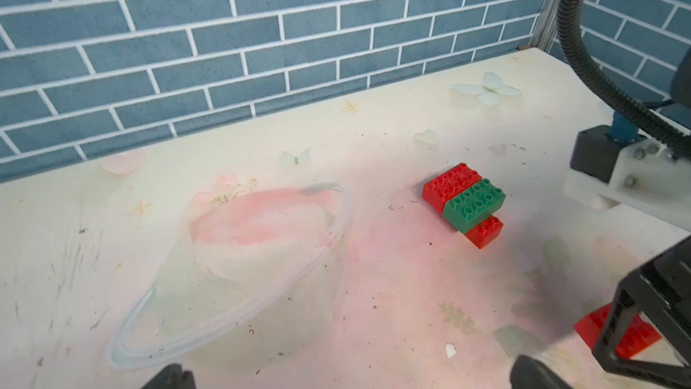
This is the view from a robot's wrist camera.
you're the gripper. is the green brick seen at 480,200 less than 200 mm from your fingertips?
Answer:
nope
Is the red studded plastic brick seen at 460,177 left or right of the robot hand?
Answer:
right
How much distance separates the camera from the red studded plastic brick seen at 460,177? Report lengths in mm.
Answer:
378 mm
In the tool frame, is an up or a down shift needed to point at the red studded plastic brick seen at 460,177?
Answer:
down
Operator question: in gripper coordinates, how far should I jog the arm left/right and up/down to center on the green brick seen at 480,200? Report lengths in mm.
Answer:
right by 136 mm, down by 96 mm
